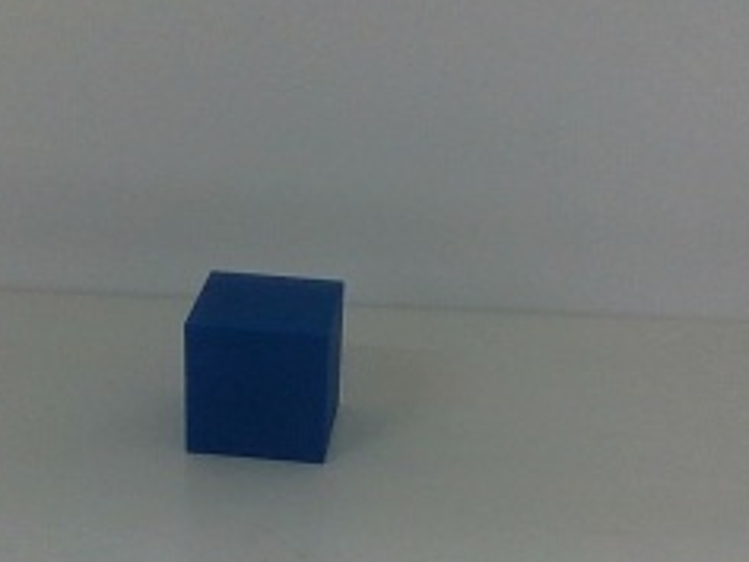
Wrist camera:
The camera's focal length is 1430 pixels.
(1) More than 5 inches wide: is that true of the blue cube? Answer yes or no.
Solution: no
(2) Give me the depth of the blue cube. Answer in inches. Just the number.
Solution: 19.2
